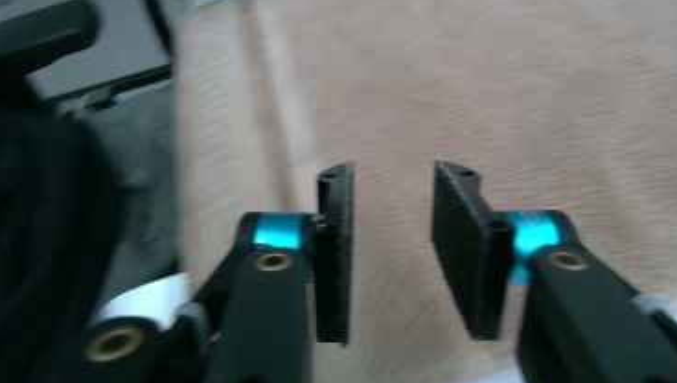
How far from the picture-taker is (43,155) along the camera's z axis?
28.4 centimetres

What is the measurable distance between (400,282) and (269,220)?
9.4 centimetres

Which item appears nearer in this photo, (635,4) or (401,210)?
(401,210)

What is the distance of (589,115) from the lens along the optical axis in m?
0.198

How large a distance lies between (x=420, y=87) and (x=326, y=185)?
0.157 meters

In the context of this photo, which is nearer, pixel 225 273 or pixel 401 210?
pixel 225 273

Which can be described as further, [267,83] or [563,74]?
[267,83]

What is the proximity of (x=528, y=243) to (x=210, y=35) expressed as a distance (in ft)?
1.000

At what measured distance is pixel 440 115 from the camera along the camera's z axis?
0.714 ft

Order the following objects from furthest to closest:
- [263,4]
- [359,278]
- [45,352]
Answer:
1. [263,4]
2. [45,352]
3. [359,278]

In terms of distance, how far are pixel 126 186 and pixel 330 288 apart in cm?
30.7

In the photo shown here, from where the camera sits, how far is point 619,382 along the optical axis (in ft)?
0.152

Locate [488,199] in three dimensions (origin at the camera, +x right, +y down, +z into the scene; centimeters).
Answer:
(6.8, 0.4, 18.0)

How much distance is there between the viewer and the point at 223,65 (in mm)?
286

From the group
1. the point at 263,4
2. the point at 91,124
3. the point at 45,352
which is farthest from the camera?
the point at 91,124

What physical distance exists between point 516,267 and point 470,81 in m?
0.177

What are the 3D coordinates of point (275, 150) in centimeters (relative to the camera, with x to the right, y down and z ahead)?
(-3.5, -2.3, 22.4)

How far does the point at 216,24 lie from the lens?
1.061 ft

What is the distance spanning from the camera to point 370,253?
175 millimetres

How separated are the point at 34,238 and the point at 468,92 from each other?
0.896 ft

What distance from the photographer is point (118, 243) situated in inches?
11.50

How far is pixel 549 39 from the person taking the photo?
239mm

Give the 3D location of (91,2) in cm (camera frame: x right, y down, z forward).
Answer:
(-25.7, -19.6, 41.6)
